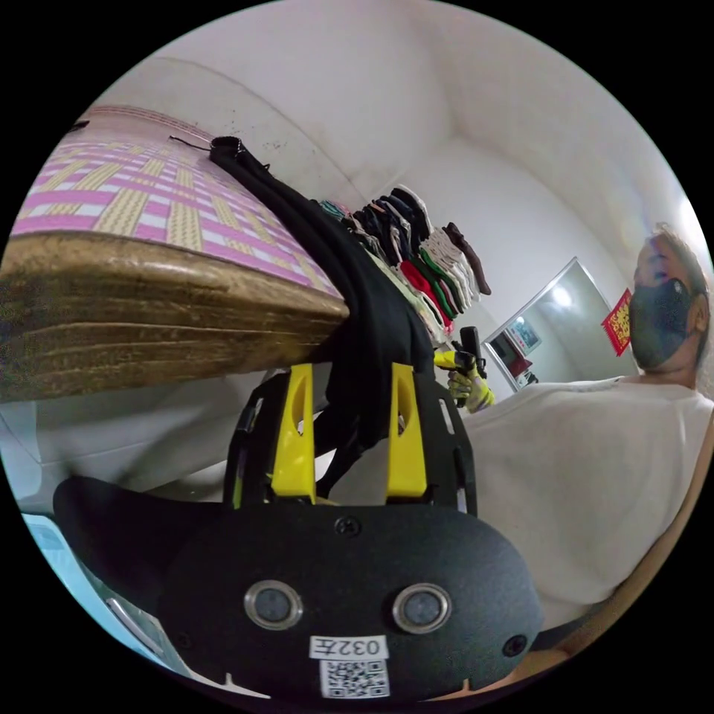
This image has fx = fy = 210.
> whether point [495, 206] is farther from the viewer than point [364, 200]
Nope
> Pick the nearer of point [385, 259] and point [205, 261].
Point [205, 261]
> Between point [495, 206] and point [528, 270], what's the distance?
Approximately 679 millimetres
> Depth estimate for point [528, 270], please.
Approximately 1334 millimetres
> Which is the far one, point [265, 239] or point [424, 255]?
Point [424, 255]
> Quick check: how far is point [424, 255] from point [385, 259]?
Approximately 250 millimetres
